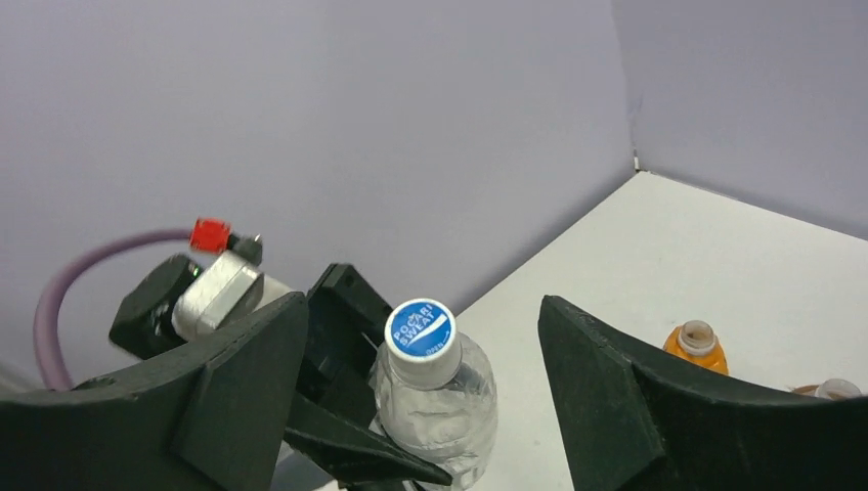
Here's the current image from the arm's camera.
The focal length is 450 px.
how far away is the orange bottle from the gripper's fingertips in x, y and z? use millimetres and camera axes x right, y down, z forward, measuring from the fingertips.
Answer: [255, 76, 277]
